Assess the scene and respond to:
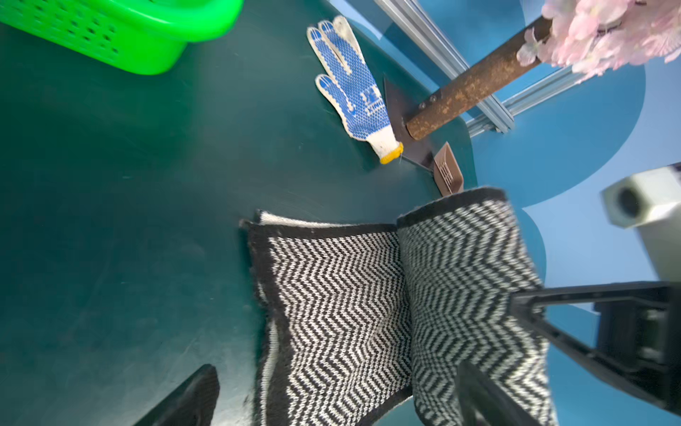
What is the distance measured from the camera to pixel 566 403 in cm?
51.7

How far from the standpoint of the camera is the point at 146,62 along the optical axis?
7.13 inches

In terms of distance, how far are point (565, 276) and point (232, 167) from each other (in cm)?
71.4

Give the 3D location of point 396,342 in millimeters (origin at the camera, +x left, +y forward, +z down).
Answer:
(-77, 305, 138)

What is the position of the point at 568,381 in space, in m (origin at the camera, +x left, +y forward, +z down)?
(-0.509, 0.518, 0.315)

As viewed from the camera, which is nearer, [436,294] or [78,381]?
[78,381]

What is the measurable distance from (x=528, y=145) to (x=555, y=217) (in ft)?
0.61

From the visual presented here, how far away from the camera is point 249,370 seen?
211 mm

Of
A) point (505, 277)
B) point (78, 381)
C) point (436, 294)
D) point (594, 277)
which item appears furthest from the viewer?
point (594, 277)

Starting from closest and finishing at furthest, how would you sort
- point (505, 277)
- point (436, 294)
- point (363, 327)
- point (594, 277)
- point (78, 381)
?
point (78, 381)
point (505, 277)
point (436, 294)
point (363, 327)
point (594, 277)

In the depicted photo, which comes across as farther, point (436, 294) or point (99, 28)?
point (436, 294)

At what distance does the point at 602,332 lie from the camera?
5.97 inches

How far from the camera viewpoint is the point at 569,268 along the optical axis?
0.54 meters

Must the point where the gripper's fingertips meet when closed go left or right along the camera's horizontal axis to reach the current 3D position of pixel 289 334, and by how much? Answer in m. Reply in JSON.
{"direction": "left", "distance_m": 0.045}

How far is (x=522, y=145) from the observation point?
0.62 m

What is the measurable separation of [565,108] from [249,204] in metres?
0.76

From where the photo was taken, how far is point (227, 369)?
0.20m

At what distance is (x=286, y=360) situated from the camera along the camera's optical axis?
21.8cm

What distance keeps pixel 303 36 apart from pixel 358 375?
410mm

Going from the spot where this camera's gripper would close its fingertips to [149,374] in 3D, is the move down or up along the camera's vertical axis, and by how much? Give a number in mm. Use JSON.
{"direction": "down", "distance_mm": 48}

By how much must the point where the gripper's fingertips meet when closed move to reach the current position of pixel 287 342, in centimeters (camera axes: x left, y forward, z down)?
(4.5, 12.4, 4.9)

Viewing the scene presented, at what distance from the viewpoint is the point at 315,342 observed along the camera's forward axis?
0.24 metres

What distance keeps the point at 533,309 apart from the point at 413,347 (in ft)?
0.48

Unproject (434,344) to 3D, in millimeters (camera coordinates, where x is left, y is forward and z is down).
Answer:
(-99, 242, 111)

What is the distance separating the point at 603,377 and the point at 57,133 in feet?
1.27

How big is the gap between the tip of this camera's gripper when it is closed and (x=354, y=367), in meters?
0.19

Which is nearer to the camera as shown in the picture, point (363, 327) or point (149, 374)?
point (149, 374)
